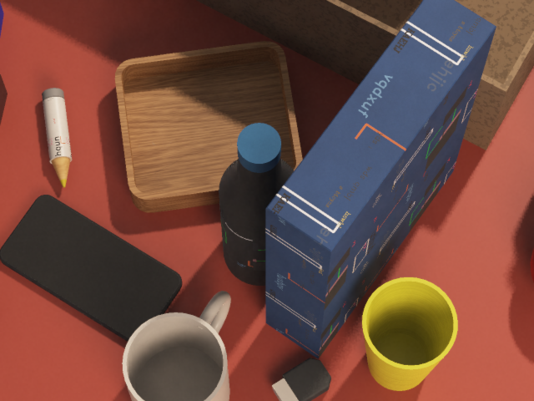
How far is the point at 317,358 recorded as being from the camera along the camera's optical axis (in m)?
1.297

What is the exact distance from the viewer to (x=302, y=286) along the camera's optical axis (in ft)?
3.777

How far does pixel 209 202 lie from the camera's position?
1336 millimetres

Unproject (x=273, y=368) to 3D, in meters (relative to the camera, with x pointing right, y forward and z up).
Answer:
(0.005, 1.294, -0.133)

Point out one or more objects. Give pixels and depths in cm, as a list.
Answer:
- tray (198,119): 136.4 cm
- bottle (250,200): 116.4 cm

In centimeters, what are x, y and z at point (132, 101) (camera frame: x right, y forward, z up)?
(-11.3, 137.0, 8.3)

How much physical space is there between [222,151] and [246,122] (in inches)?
1.30

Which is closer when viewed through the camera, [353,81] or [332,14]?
[332,14]

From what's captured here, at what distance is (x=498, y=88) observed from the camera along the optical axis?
1.247m

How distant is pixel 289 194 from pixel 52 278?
0.323 m

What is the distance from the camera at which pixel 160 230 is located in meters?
1.334

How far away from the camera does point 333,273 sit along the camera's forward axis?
43.45 inches

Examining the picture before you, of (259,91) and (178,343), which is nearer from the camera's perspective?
(178,343)

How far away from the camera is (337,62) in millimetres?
1362

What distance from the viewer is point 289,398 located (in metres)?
1.273

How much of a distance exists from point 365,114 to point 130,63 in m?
0.334

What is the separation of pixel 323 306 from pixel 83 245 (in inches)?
9.88
